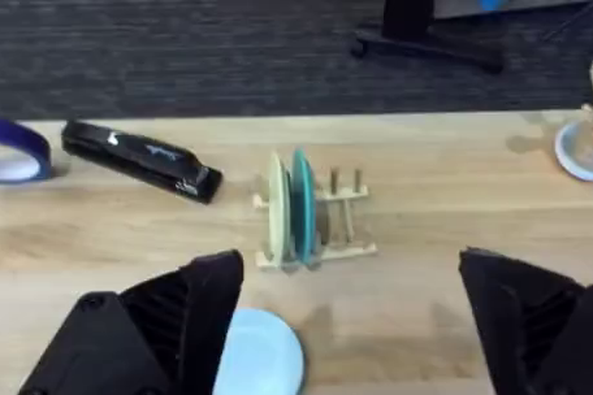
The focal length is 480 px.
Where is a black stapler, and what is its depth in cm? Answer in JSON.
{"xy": [158, 163], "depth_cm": 48.7}
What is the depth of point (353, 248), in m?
0.511
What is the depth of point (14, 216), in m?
0.519
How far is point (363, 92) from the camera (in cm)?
161.9
